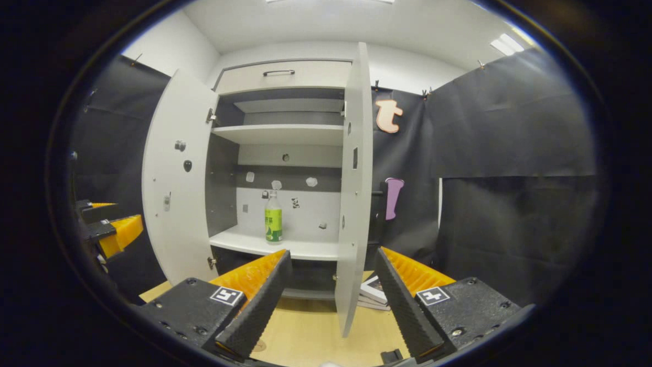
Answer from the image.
pixel (413, 73)/pixel (463, 214) closer to camera: pixel (463, 214)
pixel (256, 59) depth from viewpoint: 111.7cm
line length pixel (310, 301) to pixel (413, 73): 188.8cm
pixel (299, 128) depth value: 52.5cm
pixel (463, 214) to pixel (416, 95) straight line: 97.3cm
pixel (358, 126) camera range: 29.2cm
camera range to pixel (416, 95): 101.4cm
